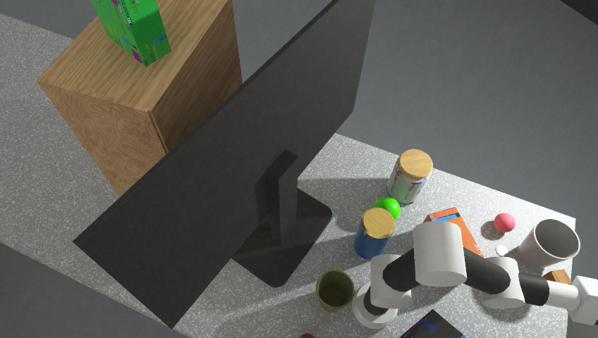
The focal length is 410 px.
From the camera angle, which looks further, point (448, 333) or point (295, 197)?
point (295, 197)

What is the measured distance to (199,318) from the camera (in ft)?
2.631

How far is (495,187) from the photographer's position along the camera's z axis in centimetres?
184.4

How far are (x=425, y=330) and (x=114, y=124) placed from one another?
20.62 inches

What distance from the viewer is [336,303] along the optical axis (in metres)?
0.820

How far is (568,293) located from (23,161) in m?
1.176

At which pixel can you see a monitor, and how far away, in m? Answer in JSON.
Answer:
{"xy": [238, 175], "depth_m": 0.580}

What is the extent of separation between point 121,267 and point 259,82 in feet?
0.855

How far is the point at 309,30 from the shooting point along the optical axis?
1.760ft

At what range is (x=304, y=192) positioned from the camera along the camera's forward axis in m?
0.949

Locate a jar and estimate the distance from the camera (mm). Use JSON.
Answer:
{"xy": [409, 176], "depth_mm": 848}

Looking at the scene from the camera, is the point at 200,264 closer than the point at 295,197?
Yes

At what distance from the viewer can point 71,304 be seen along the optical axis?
1.528 meters

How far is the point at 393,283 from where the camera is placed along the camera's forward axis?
635mm

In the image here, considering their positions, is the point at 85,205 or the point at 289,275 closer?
the point at 289,275

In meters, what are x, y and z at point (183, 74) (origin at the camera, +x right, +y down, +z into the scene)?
(-0.152, -0.125, 0.542)

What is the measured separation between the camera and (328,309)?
2.550ft

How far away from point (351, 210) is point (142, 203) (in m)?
0.593

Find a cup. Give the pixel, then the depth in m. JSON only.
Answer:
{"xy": [551, 241], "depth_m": 0.863}

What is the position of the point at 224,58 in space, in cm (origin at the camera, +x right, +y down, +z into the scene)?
(-11.9, -17.8, 65.7)
